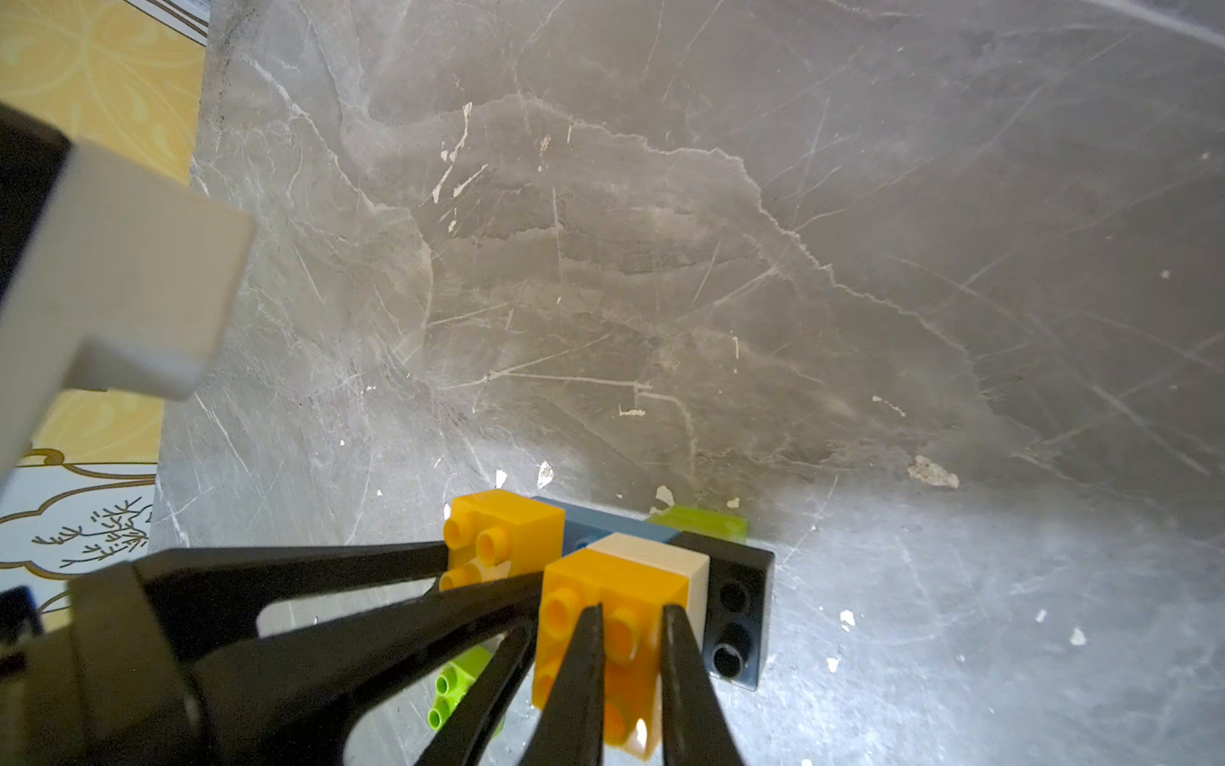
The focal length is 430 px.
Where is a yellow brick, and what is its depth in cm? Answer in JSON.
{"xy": [504, 530], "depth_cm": 12.2}
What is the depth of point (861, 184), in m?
0.15
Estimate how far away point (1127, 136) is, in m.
0.13
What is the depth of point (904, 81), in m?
0.15
